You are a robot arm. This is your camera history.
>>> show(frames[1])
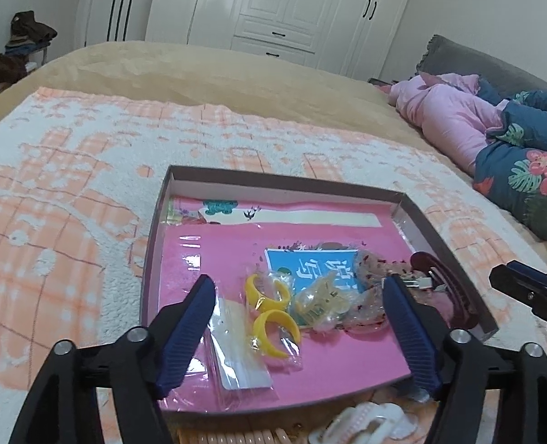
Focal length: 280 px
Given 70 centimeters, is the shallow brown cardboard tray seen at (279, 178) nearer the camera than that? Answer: Yes.
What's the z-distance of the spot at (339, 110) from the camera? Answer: 80.2 centimeters.
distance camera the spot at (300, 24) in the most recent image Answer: 208.2 centimeters.
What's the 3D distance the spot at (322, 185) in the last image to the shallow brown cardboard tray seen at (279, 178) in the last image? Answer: 5.2 centimeters.
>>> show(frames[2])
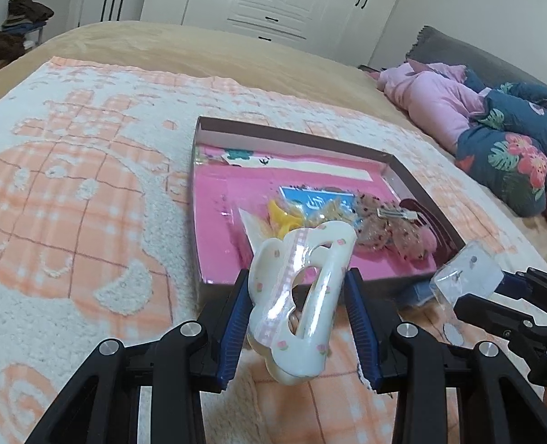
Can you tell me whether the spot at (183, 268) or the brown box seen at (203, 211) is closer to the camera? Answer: The spot at (183, 268).
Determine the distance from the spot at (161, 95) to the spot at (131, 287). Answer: 35.2 centimeters.
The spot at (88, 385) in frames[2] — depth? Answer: 5.4 centimeters.
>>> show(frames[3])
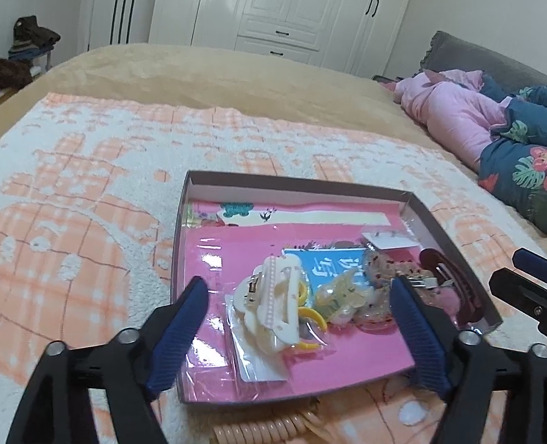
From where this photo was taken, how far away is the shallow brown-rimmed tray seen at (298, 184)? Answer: 32.3 centimeters.
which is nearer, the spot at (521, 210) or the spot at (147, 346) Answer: The spot at (147, 346).
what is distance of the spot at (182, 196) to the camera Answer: 24.9 centimeters.
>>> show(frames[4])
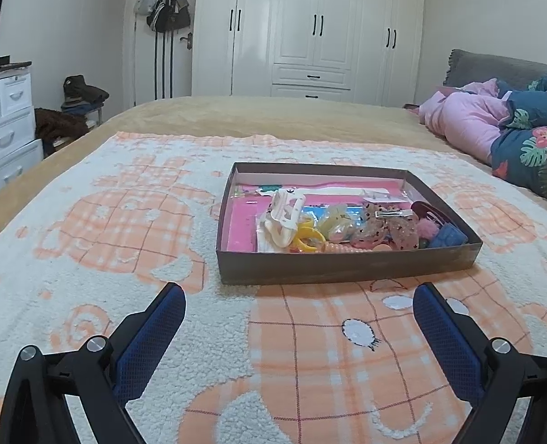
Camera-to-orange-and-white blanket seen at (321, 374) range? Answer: 17.6 centimeters.
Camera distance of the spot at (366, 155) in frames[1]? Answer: 52.8 centimeters.
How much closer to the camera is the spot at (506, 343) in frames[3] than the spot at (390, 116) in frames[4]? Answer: 118.1 centimeters.
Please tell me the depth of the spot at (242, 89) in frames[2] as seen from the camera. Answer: 50.9 centimeters.
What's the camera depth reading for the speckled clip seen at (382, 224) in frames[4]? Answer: 31.8 centimeters.
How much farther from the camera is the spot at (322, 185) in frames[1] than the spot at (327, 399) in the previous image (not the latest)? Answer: 14.8 centimeters.
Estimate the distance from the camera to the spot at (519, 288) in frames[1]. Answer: 13.1 centimeters.
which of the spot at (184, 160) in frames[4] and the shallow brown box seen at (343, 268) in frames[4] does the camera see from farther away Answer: The spot at (184, 160) in frames[4].
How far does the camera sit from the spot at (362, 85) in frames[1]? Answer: 146.4 centimeters.
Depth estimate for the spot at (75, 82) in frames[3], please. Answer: 54.2 centimeters.
